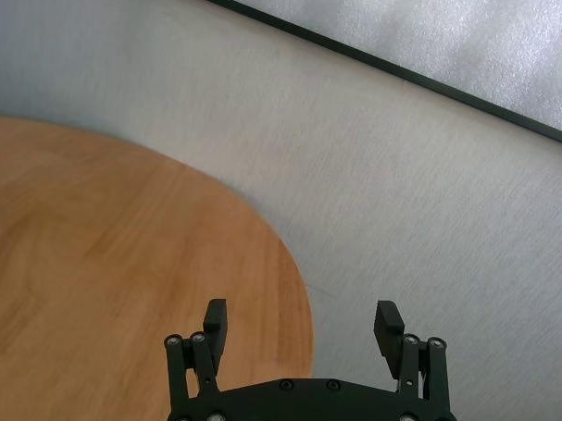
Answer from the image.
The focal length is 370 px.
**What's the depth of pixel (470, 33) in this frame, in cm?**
41.3

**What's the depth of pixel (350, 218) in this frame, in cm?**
56.1

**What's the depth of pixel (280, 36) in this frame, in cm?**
48.5

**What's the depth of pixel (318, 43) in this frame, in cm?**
45.1

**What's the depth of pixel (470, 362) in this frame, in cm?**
60.5

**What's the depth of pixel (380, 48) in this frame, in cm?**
44.1

